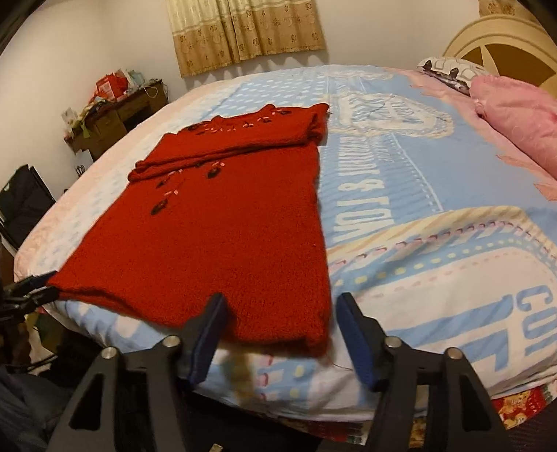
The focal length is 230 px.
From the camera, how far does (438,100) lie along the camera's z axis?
0.474 metres

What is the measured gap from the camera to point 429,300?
10.6 cm

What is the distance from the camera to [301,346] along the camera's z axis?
0.343ft

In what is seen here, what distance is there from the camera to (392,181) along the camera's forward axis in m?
0.210

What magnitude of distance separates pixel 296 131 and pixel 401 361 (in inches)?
13.00

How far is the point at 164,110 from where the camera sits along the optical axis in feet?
3.189

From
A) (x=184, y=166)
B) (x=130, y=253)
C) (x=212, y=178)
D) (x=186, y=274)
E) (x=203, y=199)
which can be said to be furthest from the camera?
(x=184, y=166)

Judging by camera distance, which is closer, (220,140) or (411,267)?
(411,267)

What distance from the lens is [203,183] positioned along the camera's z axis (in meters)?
0.281

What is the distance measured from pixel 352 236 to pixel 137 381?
0.503 ft

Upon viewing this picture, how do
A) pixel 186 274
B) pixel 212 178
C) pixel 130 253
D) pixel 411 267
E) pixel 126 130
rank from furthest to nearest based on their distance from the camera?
pixel 126 130 > pixel 212 178 > pixel 130 253 > pixel 186 274 > pixel 411 267

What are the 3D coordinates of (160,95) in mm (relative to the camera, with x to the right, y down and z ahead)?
(-1341, -1508, 2008)

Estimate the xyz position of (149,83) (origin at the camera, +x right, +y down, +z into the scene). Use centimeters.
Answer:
(-144.3, -163.0, 185.4)

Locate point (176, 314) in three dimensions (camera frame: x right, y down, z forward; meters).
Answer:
(-0.066, 0.056, 0.127)

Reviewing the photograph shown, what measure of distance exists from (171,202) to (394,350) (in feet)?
0.903

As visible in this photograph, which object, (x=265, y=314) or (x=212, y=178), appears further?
(x=212, y=178)

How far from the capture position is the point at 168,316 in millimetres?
127

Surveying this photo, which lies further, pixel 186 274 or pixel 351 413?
pixel 186 274

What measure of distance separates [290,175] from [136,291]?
0.622ft

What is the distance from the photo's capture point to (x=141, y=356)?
6.0cm

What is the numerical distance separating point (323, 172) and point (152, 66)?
9.514 feet

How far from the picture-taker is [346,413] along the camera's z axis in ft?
0.275

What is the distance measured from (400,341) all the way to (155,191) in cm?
34.7
